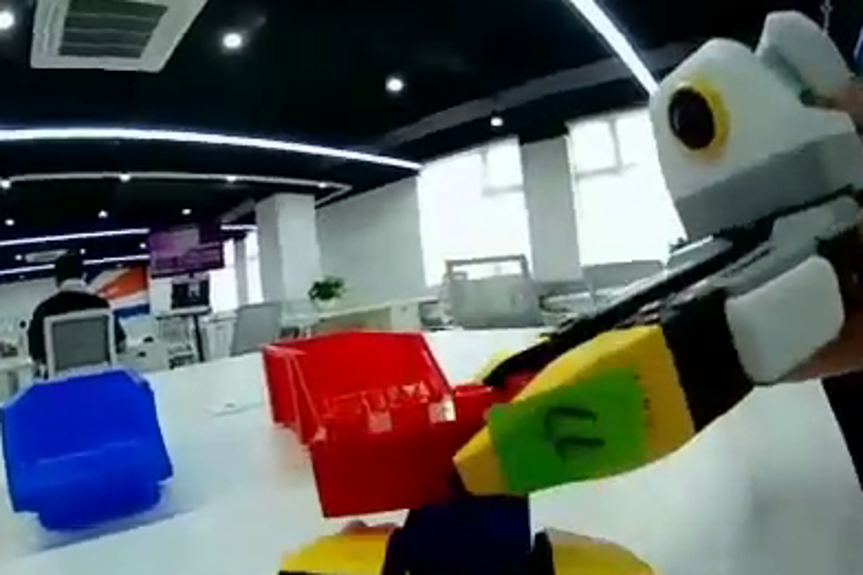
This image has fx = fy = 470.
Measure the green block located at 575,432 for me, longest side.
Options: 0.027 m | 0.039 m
0.027 m
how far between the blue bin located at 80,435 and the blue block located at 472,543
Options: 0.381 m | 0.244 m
0.381 m
